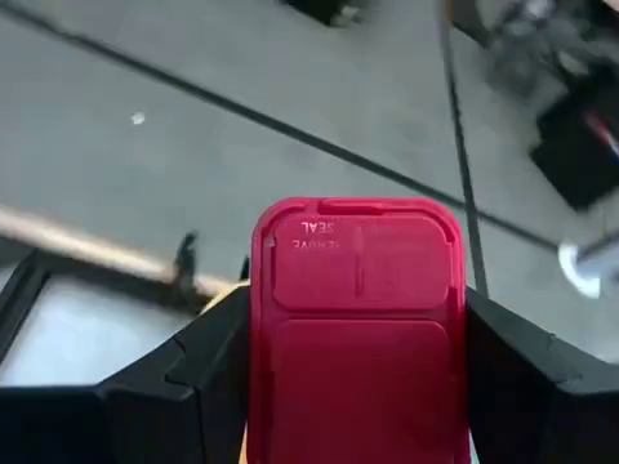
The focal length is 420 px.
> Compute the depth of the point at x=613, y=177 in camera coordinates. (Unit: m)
around 2.499m
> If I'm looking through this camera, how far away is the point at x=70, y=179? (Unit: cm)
around 134.2cm
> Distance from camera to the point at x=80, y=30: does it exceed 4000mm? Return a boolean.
false
